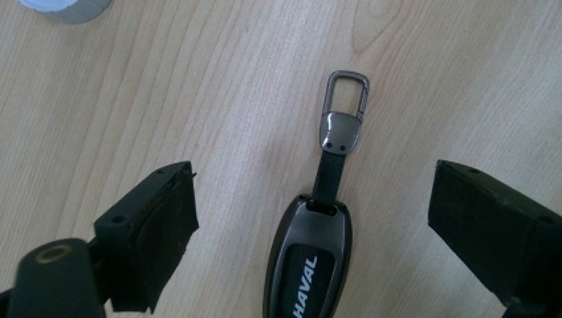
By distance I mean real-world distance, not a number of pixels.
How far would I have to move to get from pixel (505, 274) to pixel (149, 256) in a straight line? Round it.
0.09 meters
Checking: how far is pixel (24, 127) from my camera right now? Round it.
0.18 meters
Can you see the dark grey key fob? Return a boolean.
True
